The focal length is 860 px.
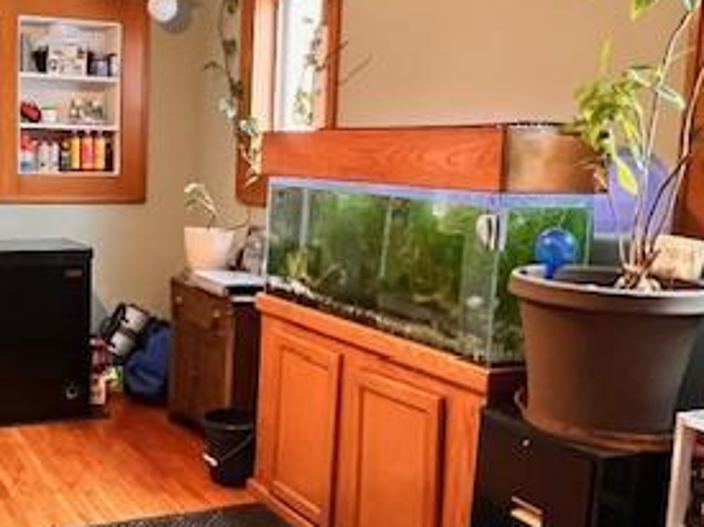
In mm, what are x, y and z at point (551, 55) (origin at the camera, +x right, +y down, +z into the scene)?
(572, -624, 2715)

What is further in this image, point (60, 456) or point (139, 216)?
point (139, 216)

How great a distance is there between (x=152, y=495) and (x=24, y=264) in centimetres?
127

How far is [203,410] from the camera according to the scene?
3.80m

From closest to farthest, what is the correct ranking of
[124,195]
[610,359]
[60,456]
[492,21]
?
1. [610,359]
2. [492,21]
3. [60,456]
4. [124,195]

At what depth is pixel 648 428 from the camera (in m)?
2.03

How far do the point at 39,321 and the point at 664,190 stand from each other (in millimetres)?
2731

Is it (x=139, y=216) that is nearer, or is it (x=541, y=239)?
(x=541, y=239)

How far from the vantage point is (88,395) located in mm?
4011

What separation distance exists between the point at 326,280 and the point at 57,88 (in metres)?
2.41

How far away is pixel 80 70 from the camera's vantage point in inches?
176

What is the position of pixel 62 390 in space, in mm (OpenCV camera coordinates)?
(-1384, 610, 3919)

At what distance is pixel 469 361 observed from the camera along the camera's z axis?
7.56 ft

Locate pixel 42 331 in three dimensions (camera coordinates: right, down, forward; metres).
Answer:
(-1.45, 0.32, 3.82)

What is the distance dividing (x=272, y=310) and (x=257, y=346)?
2.01 ft

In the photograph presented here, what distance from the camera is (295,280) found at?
311 cm

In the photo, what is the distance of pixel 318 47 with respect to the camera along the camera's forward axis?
3.81 m

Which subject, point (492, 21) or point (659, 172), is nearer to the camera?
point (659, 172)

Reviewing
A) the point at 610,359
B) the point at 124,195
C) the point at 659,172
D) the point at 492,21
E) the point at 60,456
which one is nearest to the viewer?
the point at 610,359

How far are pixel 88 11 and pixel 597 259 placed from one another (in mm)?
3040

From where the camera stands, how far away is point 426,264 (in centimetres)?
252

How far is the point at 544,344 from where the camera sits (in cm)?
204

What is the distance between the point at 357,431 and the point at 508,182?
2.98ft
